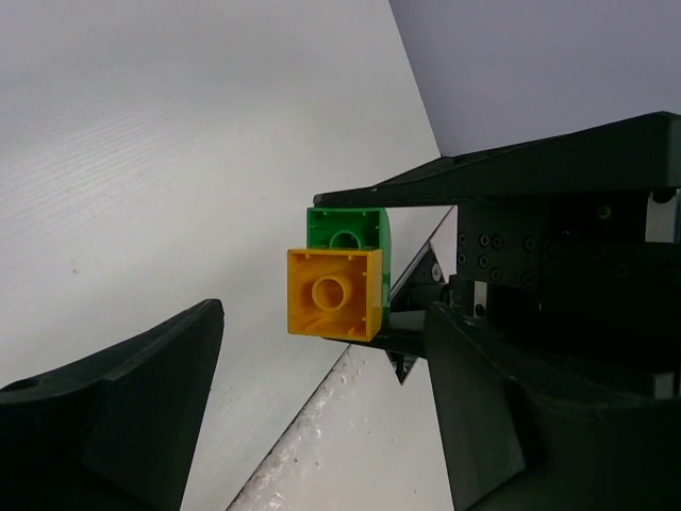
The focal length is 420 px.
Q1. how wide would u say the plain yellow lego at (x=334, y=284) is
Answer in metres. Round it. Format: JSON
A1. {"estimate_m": 0.03}

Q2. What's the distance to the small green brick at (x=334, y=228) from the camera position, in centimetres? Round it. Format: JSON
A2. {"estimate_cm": 17}

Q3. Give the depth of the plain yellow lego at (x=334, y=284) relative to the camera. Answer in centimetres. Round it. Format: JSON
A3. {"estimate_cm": 15}

